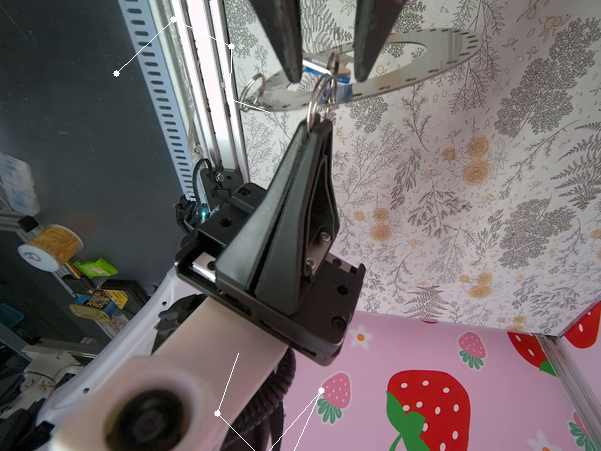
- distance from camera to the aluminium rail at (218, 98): 379 mm
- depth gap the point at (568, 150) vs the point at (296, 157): 216 mm
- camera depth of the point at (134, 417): 88 mm
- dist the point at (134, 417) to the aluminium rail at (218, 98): 378 mm
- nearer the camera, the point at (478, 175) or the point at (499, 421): The point at (478, 175)
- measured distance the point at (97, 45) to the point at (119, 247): 412 mm
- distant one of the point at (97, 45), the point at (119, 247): The point at (119, 247)
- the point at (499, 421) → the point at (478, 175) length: 495 mm
